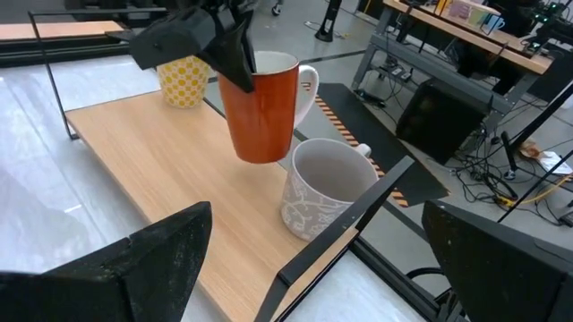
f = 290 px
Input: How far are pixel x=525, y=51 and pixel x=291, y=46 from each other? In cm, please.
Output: 210.8 cm
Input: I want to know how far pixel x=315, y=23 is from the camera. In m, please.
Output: 3.985 m
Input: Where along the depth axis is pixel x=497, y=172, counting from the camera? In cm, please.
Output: 230.0 cm
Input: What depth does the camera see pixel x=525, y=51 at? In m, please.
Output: 1.907 m
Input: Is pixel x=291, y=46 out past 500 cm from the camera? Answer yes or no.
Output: No
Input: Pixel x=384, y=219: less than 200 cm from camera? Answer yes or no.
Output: Yes
